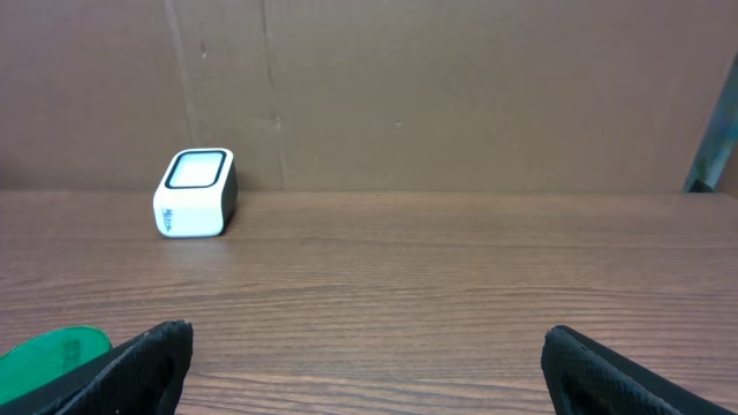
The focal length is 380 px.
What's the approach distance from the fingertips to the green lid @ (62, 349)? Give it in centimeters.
Looks like 9.5cm.

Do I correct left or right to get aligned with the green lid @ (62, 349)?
Left, I think.

